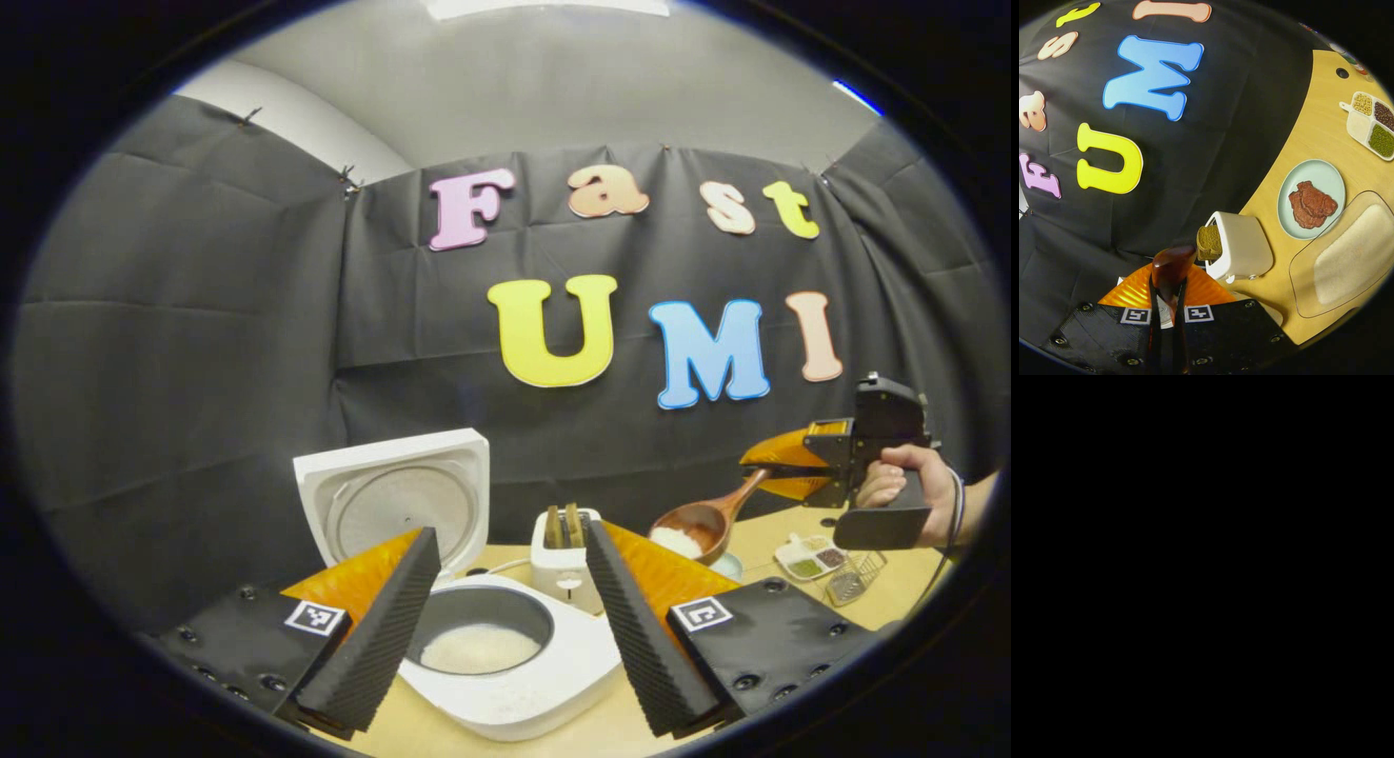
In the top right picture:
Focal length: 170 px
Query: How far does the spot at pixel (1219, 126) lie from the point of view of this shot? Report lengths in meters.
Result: approx. 0.521 meters
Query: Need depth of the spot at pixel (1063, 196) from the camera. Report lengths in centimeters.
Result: approx. 62.7 centimeters
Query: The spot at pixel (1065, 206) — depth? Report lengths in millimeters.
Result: approx. 654 millimeters
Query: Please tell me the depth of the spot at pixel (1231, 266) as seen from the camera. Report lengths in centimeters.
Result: approx. 34.5 centimeters
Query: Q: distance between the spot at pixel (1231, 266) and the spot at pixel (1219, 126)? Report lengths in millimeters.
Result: approx. 463 millimeters
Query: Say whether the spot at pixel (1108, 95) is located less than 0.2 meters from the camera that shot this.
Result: no
